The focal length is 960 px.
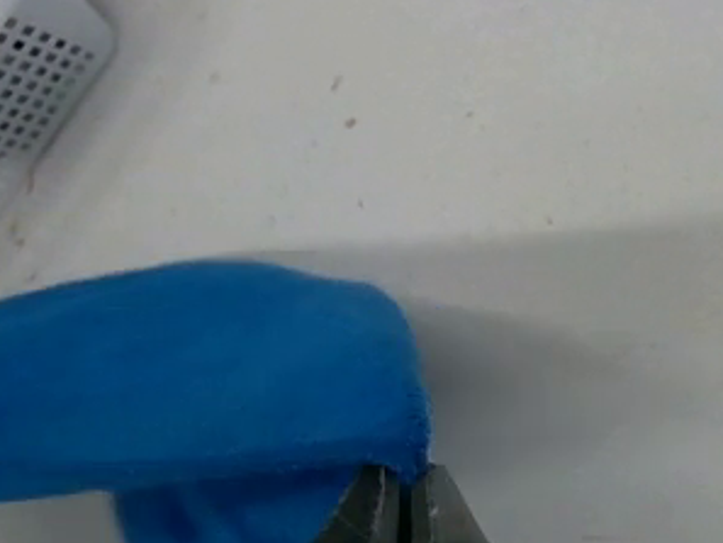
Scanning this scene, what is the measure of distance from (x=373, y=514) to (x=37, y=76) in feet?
1.79

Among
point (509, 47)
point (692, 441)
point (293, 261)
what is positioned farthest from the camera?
point (293, 261)

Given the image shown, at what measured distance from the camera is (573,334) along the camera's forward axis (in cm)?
43.1

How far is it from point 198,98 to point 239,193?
7.4 centimetres

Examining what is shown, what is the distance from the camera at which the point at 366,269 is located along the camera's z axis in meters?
0.50

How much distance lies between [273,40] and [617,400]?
29.4 cm

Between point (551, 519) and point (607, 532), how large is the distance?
0.087 feet

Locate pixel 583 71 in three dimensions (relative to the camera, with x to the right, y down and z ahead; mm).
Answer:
(105, -94, 459)

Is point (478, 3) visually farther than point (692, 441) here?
Yes

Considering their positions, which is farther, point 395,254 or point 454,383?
point 395,254

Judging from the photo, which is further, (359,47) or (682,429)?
(359,47)

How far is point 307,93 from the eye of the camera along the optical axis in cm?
54.7

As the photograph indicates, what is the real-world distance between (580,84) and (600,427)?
6.41 inches

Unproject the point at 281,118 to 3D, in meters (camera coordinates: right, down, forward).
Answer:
(-0.045, -0.085, 0.554)

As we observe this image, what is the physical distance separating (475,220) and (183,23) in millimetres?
252

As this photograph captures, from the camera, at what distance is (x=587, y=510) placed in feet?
1.34

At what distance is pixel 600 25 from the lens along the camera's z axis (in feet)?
1.51

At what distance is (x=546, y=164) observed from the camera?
0.46 m

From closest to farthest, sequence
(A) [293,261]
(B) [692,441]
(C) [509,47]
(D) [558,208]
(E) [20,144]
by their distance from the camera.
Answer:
(B) [692,441] < (D) [558,208] < (C) [509,47] < (A) [293,261] < (E) [20,144]

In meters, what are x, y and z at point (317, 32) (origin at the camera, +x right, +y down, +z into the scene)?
(-0.024, -0.133, 0.553)

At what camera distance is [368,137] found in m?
0.52

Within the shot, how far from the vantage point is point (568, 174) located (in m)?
0.45

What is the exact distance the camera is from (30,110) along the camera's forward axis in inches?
24.24
